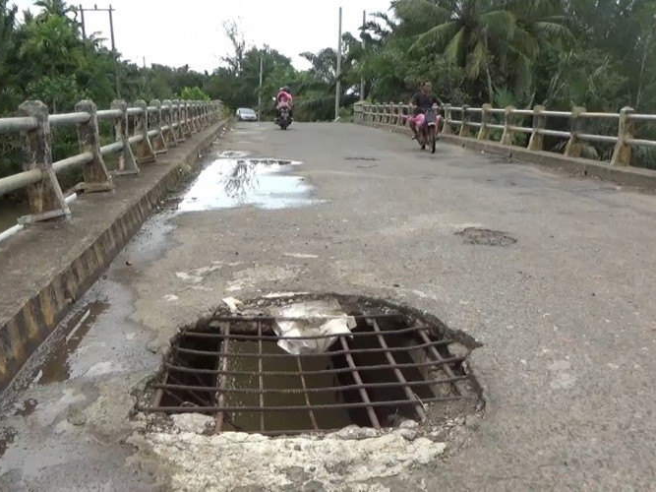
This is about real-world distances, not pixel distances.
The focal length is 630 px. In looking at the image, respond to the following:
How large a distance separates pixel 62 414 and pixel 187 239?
9.56 ft

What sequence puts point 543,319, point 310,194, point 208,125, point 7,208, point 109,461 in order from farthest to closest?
point 208,125 → point 7,208 → point 310,194 → point 543,319 → point 109,461

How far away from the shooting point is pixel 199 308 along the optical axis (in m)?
3.61

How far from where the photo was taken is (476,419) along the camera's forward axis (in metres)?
2.44

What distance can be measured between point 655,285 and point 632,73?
18083 mm

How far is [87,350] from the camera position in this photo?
3.11 meters

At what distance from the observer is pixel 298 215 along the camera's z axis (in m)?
6.41

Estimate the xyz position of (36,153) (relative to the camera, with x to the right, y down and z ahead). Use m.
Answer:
(-2.08, -0.66, 4.52)

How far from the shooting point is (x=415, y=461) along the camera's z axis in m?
2.17

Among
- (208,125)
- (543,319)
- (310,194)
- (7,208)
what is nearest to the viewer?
(543,319)

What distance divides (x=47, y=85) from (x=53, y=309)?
74.1 feet

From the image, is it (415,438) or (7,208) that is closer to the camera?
(415,438)

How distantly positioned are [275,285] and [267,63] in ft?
236

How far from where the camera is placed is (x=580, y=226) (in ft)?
19.3

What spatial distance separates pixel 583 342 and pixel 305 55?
4637cm

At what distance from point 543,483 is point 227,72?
78236 mm

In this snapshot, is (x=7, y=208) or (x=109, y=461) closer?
(x=109, y=461)

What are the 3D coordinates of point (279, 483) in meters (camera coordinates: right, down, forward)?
(-0.16, 0.78, 2.07)

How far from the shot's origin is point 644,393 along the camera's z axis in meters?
2.64

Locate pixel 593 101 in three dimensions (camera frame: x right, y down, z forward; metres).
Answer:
(7.21, -3.91, 17.09)

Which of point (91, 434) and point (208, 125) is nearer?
point (91, 434)

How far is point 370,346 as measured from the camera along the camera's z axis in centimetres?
361

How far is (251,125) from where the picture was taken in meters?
30.9
